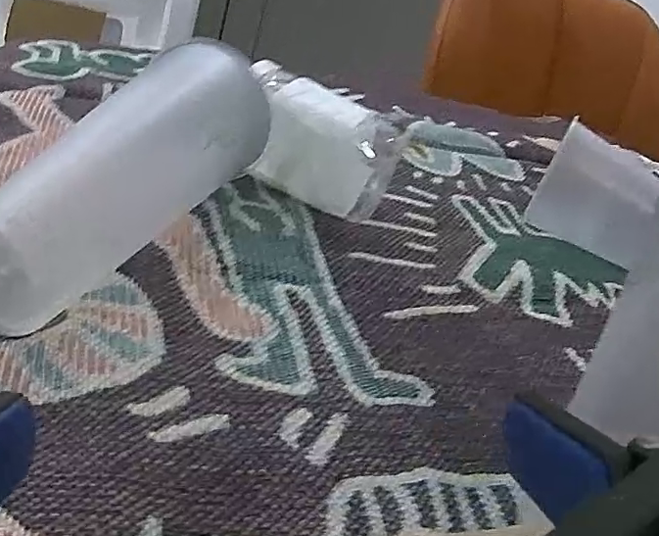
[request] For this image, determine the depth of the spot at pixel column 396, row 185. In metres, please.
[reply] 0.499m.
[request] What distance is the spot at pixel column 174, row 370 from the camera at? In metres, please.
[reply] 0.283m.
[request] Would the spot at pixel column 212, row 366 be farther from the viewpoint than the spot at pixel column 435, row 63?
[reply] No.
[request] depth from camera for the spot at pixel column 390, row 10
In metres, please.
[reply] 1.812m.
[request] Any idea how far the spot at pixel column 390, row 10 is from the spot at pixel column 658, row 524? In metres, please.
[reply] 1.872m.
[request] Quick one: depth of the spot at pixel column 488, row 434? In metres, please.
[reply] 0.306m.
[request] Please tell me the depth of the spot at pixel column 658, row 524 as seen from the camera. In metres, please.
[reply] 0.079m.
